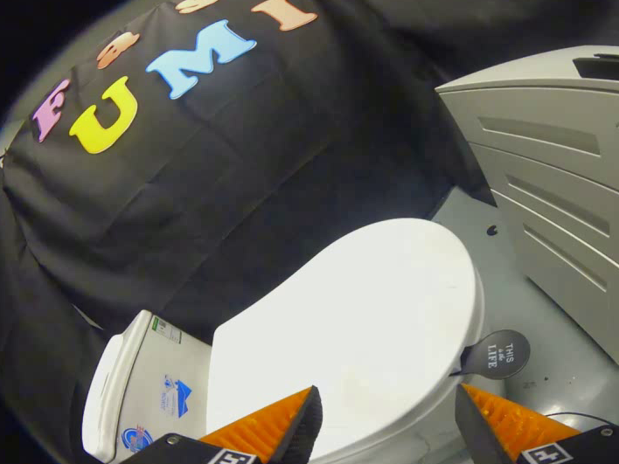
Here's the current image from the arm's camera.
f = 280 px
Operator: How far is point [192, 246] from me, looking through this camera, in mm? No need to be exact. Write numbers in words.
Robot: Nine hundred ninety-nine millimetres
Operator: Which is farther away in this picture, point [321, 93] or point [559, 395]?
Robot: Point [321, 93]
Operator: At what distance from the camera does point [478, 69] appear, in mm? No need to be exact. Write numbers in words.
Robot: Six hundred forty-two millimetres
